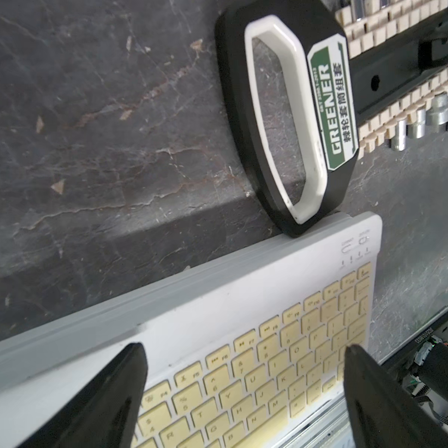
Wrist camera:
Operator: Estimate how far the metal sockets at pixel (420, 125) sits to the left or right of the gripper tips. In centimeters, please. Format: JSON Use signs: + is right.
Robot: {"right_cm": 15.3}
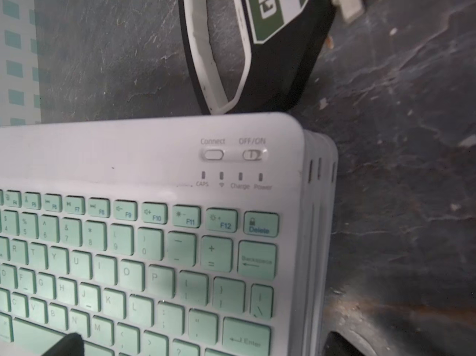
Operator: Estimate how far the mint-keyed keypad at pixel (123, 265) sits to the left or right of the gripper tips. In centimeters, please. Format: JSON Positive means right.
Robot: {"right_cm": -4.1}
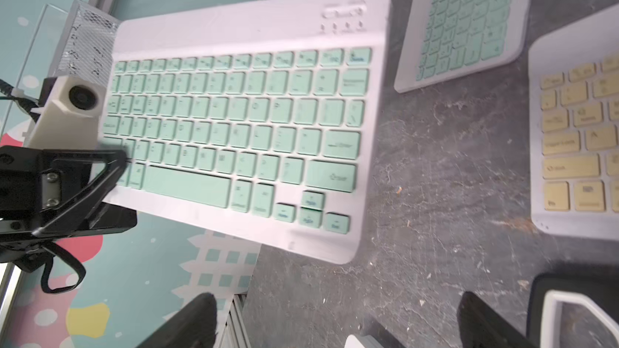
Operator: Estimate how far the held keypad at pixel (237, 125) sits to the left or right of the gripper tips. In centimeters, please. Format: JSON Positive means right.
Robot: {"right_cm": -6.8}
